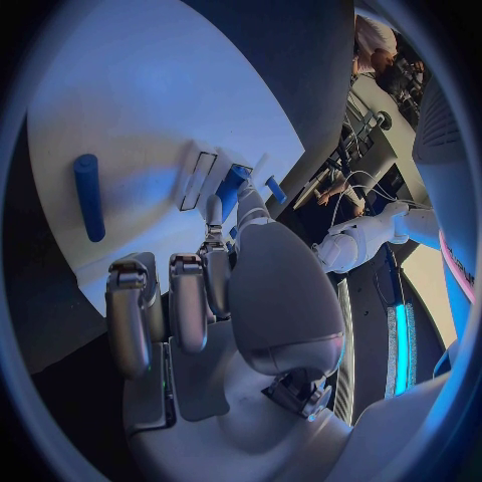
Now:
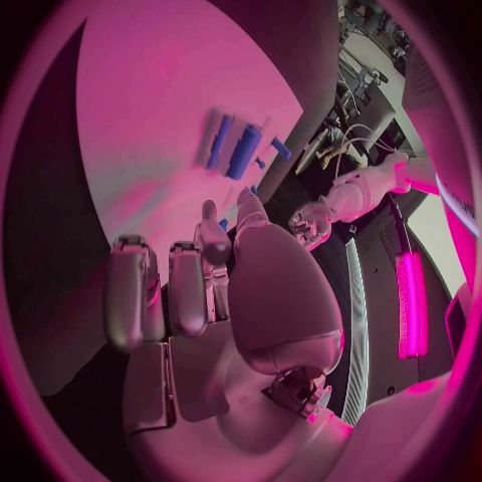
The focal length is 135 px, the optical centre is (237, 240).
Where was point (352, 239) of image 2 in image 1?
[345, 279]
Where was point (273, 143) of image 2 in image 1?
[268, 183]
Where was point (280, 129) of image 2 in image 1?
[277, 168]
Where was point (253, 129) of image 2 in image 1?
[241, 169]
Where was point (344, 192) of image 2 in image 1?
[339, 244]
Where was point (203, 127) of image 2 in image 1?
[178, 163]
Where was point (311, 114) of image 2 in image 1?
[314, 155]
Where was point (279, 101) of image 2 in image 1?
[278, 139]
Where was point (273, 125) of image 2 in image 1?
[269, 164]
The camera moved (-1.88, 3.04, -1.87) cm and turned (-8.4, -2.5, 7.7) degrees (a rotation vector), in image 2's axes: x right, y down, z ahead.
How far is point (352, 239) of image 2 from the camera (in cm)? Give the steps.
In image 1: (345, 279)
Lens distortion: too large to triangulate
Depth ≈ 252.9 cm
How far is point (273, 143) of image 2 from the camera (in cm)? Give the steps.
In image 1: (268, 183)
Lens distortion: too large to triangulate
Depth ≈ 23.5 cm
